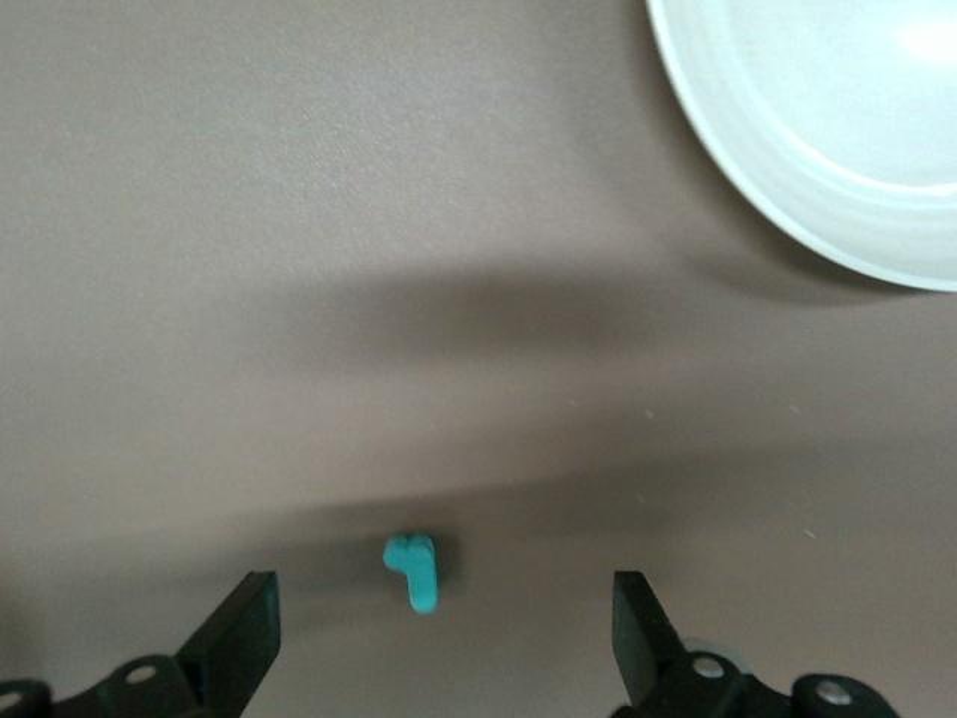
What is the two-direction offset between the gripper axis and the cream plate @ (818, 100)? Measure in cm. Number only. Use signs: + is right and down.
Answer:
(10.9, -13.9)
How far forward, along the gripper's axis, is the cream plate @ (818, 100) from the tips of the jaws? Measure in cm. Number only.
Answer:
1.7
